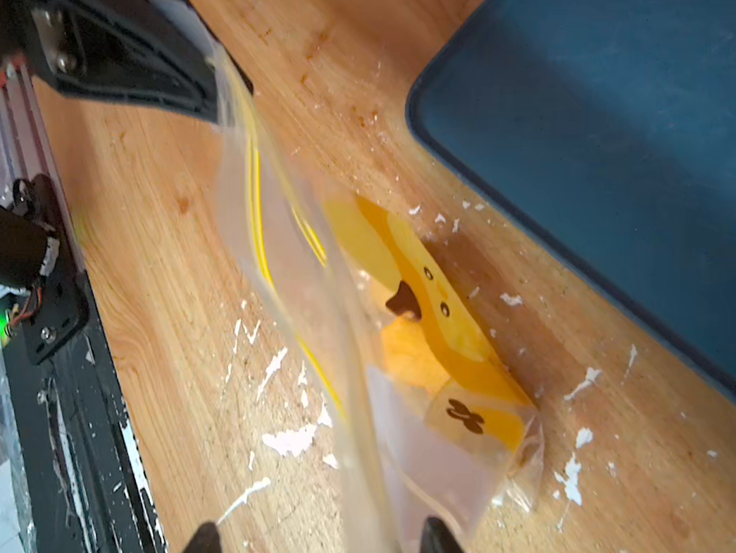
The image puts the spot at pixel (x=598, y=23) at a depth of 0.297 metres.
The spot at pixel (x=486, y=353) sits 0.246 metres from the camera.
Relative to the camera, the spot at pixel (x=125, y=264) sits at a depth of 0.398 metres.
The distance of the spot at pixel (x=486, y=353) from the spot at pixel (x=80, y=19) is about 0.219 metres.
